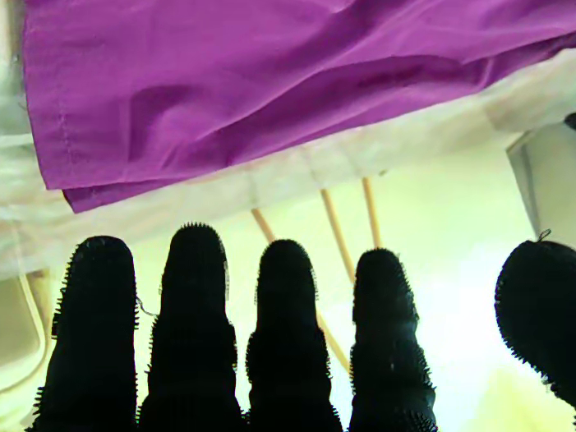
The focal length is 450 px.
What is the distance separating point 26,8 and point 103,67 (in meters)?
0.046

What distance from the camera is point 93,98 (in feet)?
0.703

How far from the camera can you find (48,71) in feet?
0.632

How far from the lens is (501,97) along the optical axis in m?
0.472

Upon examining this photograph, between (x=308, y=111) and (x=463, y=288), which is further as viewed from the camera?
(x=463, y=288)

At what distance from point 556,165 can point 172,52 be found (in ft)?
2.210

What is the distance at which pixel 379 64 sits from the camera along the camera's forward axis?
0.934ft

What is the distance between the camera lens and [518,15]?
27.3 centimetres

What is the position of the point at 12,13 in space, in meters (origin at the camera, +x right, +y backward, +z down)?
(-0.098, -0.162, -0.072)

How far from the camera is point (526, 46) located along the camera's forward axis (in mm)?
328

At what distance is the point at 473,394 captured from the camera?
2.027ft

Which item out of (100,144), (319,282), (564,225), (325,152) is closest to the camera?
(100,144)

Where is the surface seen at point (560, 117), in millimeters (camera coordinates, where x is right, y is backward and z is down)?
(414, -673, -149)

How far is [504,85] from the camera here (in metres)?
0.433

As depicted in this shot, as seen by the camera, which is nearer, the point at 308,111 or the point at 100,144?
the point at 100,144

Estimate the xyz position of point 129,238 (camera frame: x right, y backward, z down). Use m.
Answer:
(-0.170, -0.486, 0.024)

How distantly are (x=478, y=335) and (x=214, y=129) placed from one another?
53.7 cm

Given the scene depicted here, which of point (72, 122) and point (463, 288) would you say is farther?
point (463, 288)

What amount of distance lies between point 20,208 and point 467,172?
0.567 m

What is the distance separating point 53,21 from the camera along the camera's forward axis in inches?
6.57

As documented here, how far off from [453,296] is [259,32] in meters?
0.525

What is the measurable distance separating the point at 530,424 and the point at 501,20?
0.585 metres

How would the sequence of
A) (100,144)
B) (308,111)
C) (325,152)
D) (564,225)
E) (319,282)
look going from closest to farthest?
1. (100,144)
2. (308,111)
3. (325,152)
4. (319,282)
5. (564,225)
